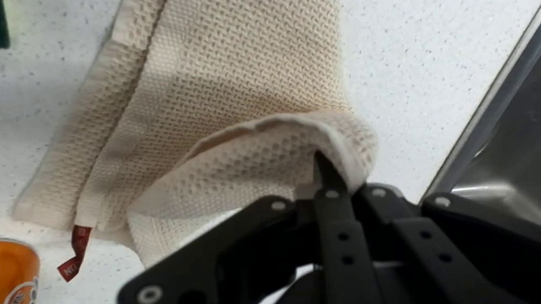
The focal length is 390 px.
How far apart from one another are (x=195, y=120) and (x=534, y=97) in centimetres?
62.1

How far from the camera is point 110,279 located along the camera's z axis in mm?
341

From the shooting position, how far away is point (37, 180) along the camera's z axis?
0.252 metres

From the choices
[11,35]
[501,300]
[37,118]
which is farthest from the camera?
[37,118]

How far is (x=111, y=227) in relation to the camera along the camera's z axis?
0.968 ft

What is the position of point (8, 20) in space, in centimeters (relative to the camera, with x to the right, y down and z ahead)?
(-13.5, -6.7, 19.3)

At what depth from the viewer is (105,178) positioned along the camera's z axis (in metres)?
0.266

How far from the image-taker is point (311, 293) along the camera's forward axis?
3.41 inches

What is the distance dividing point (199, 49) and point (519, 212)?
2.363 feet

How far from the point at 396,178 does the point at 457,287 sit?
0.340 meters

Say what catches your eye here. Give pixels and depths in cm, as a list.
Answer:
- small red tag (79, 250): 28.3 cm
- beige cloth (249, 56): 24.8 cm

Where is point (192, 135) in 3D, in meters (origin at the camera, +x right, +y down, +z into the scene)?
(-0.054, -0.012, 0.266)

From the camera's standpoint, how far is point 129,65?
227mm

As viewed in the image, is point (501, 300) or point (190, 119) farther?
point (190, 119)

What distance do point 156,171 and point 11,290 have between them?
0.117 meters

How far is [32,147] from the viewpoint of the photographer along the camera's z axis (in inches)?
9.46

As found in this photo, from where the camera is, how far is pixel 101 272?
1.087 feet

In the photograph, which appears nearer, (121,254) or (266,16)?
(266,16)
